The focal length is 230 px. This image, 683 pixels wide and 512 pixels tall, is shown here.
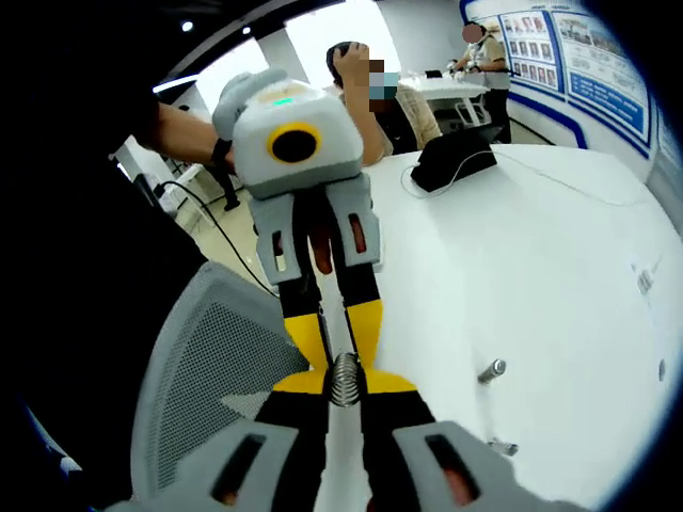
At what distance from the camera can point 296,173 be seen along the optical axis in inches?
4.72

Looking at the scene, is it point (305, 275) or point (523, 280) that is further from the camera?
point (523, 280)

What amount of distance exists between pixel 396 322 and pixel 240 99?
10.55 inches

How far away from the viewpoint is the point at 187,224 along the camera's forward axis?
3.02 metres

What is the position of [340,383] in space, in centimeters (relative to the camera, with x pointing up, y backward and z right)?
(-6.1, -10.3, -0.2)

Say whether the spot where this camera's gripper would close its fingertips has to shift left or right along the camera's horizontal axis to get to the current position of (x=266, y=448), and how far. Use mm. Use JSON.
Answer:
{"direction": "left", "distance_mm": 27}

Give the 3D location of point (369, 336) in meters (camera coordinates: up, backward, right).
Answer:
(-0.041, -0.122, 0.014)

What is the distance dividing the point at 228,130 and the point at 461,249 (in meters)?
0.32

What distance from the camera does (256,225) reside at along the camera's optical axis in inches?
5.43

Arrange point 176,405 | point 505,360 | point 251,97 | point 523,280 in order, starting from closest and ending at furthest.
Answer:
point 251,97
point 176,405
point 505,360
point 523,280

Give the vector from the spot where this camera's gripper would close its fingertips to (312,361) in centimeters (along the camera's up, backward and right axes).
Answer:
(0.6, 0.5, -2.3)

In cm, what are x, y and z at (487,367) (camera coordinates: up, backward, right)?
(-11.3, -19.1, 15.4)

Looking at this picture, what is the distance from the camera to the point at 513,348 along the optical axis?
19.0 cm

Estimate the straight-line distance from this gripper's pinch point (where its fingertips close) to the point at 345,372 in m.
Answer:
0.01

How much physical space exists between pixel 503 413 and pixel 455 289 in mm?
169

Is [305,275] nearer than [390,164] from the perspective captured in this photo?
Yes

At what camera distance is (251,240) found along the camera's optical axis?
2004mm

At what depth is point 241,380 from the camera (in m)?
0.22

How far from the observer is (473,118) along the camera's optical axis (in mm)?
1386

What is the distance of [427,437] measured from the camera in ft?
0.16

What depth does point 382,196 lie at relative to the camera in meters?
0.45

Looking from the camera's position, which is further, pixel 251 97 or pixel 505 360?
pixel 505 360

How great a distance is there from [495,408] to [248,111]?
0.31 meters

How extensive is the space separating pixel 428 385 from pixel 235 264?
199.9cm

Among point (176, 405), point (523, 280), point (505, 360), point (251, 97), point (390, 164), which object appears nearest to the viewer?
point (251, 97)

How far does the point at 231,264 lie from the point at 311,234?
6.620ft

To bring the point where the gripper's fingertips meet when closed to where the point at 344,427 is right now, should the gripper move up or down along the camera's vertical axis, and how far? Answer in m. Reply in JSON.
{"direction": "down", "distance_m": 0.116}
